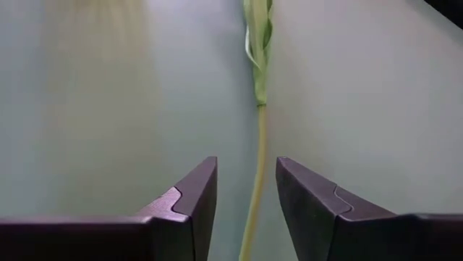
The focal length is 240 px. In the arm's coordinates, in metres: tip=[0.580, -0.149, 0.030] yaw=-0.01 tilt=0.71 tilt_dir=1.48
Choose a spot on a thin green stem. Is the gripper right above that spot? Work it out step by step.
Thin green stem: pixel (262, 145)
Going straight down, the gripper lands at: (245, 176)
Gap right in the image ≈ 0.010 m
Gap up in the image ≈ 0.018 m
Image right, in the arm's axes = (cos(yaw), sin(yaw)) = (cos(-0.01), sin(-0.01)) = (1.000, -0.010)
Image up, in the arm's axes = (-sin(yaw), cos(yaw)) = (0.010, 1.000)
Move = gap right * image right + gap up * image up = 0.010 * (1.000, -0.010) + 0.018 * (0.010, 1.000) = (0.010, 0.018) m
Target = tip + move = (0.580, -0.149) + (0.010, 0.018) = (0.590, -0.131) m
Distance to move = sqrt(0.010^2 + 0.018^2) = 0.021 m
Lined up (within 0.02 m)? 0.021 >= 0.02, so no
